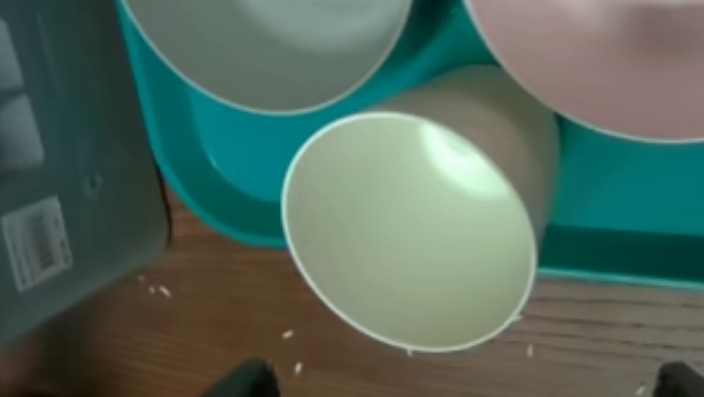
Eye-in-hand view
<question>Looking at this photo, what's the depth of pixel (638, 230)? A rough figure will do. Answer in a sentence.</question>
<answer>It's about 26 cm away.</answer>
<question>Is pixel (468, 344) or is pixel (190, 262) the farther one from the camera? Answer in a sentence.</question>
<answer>Pixel (190, 262) is more distant.</answer>
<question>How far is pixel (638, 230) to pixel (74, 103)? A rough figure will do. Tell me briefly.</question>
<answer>Around 24 cm, point to point.</answer>
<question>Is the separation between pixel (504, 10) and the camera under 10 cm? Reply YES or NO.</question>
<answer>NO</answer>
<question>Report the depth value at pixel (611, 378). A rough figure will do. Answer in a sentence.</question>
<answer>Its depth is about 30 cm.</answer>
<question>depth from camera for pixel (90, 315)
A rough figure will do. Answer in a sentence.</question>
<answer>Its depth is about 44 cm.</answer>
